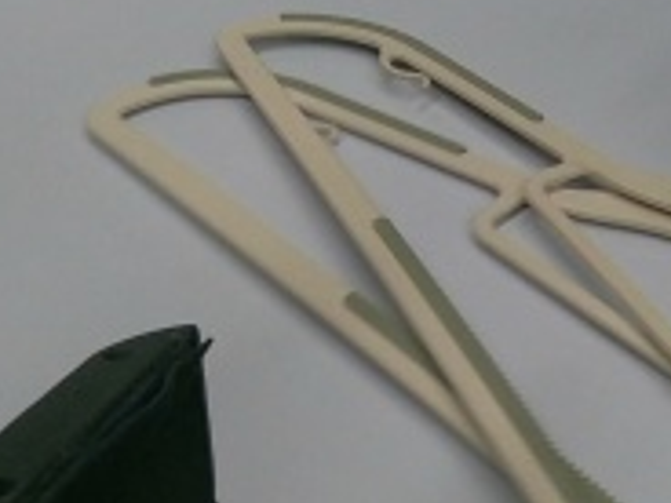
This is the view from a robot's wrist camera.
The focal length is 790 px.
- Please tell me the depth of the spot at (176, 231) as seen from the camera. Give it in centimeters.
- Somewhere near 25.1 cm.
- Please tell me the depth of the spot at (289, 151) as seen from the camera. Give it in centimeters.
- Somewhere near 27.8 cm.
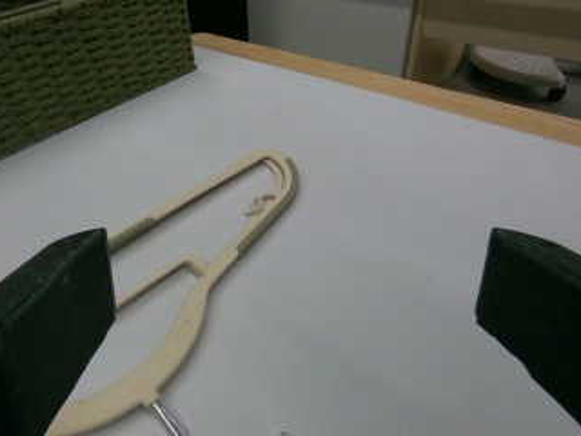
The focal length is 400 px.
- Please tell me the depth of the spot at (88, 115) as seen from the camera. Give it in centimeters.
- Somewhere near 44.2 cm.
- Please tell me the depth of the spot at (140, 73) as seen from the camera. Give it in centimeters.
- Somewhere near 47.8 cm.
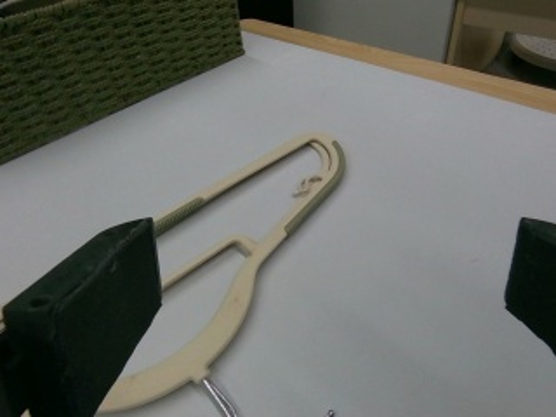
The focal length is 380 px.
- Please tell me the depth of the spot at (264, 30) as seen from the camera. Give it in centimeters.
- Somewhere near 62.8 cm.
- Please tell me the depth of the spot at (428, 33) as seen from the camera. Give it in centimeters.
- Somewhere near 138.2 cm.
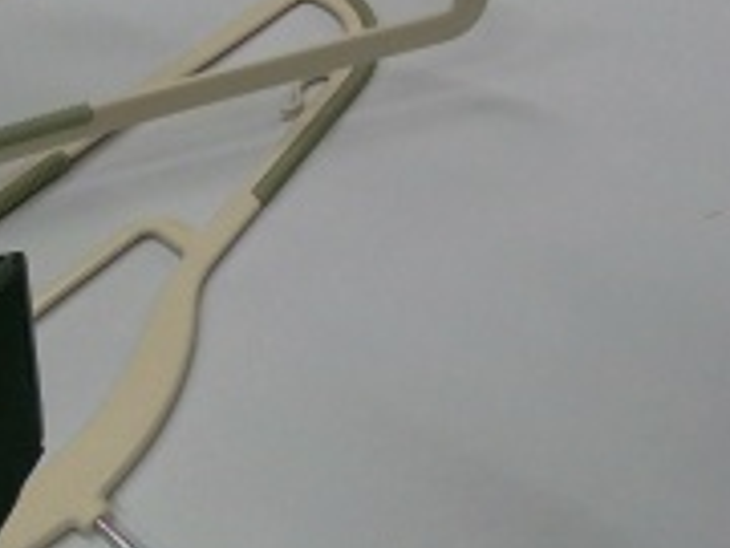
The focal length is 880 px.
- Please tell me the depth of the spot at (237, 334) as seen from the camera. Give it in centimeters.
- Somewhere near 24.5 cm.
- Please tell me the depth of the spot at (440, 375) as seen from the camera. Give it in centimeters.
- Somewhere near 22.8 cm.
